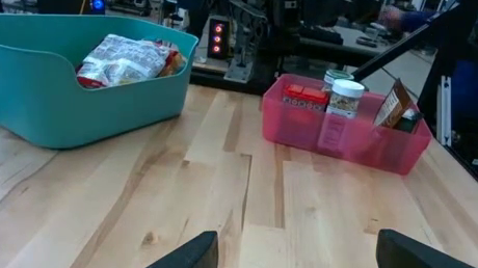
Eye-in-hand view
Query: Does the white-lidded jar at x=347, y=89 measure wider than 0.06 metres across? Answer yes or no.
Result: no
